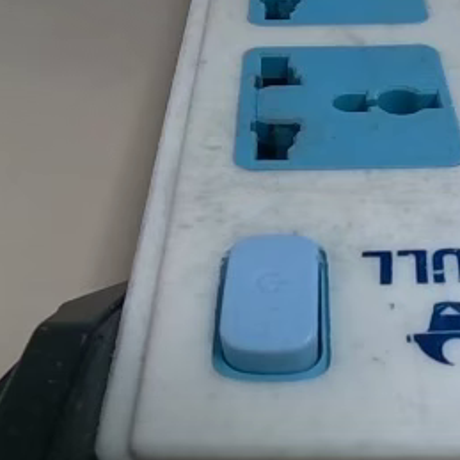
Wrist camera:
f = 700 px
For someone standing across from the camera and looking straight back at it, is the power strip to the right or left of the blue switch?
left
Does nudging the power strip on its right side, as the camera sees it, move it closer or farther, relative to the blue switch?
closer
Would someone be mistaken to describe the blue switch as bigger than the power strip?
yes
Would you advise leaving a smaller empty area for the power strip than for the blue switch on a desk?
no
